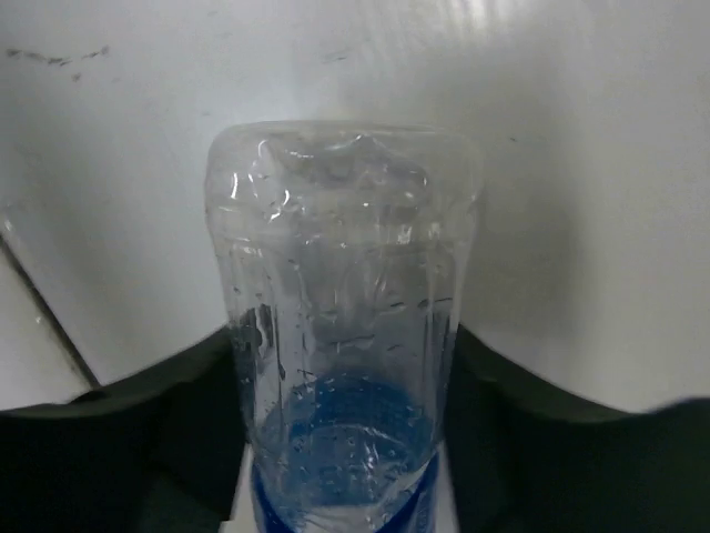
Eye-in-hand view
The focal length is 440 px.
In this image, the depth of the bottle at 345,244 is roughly 13.2 cm.
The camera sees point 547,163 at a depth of 12.6 cm.
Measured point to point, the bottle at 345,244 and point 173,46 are 8.3 cm apart.
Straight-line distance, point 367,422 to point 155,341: 11.4 cm.
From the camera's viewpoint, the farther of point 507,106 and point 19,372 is point 19,372.
